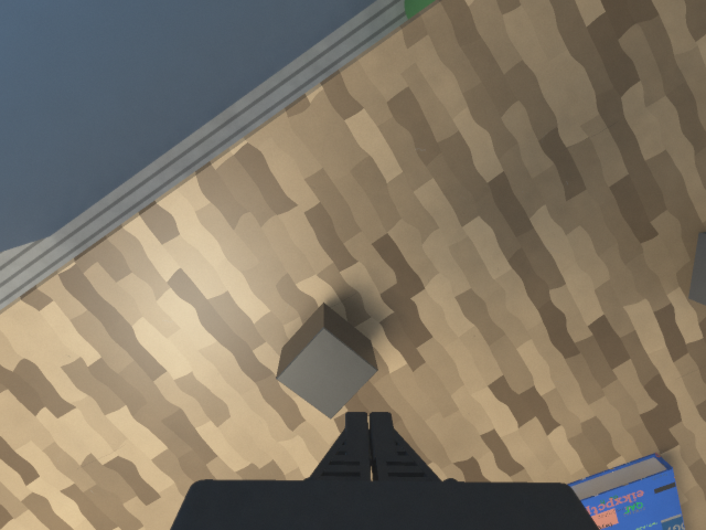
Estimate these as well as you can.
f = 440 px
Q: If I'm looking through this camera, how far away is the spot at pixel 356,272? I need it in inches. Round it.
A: 9 in
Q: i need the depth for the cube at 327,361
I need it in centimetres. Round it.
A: 21 cm
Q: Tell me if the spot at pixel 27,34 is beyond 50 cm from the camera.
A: no
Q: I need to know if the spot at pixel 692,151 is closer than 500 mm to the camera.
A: yes
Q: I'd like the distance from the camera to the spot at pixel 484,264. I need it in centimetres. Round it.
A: 24 cm
